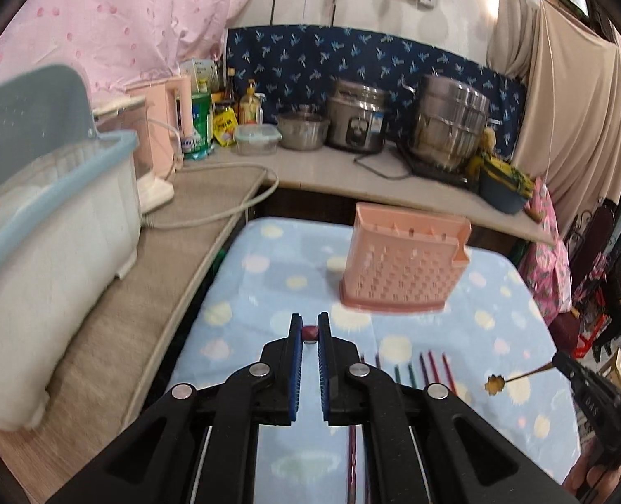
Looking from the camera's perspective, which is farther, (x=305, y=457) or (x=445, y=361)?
(x=445, y=361)

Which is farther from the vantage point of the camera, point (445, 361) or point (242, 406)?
point (445, 361)

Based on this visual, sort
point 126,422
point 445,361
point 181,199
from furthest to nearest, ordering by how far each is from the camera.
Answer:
point 181,199 > point 445,361 > point 126,422

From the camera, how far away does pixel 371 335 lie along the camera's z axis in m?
0.34

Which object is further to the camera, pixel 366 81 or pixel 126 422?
pixel 366 81

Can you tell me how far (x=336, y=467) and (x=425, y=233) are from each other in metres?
0.34

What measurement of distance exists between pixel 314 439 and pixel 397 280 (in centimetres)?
23.5

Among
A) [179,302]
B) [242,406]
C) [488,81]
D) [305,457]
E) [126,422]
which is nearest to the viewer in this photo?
[242,406]

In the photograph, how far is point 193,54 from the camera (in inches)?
27.43

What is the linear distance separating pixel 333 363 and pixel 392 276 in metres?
0.28

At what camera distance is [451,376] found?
0.29 m

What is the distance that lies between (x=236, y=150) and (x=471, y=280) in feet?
2.56

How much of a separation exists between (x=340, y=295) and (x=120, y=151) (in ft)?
1.20

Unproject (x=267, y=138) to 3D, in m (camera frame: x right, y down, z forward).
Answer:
(-0.130, -0.344, 0.707)

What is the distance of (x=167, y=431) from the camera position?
4.3cm

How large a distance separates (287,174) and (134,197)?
0.45 meters

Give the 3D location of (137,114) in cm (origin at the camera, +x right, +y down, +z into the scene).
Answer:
(-35.5, -28.5, 37.4)

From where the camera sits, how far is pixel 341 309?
14.78 inches

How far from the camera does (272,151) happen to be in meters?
0.76

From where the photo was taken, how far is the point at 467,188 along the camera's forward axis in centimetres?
78.6

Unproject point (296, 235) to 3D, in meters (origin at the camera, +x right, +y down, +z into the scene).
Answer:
(-0.028, -0.034, 0.510)

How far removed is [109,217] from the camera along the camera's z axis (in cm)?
21.5

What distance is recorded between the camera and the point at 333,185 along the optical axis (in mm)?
633
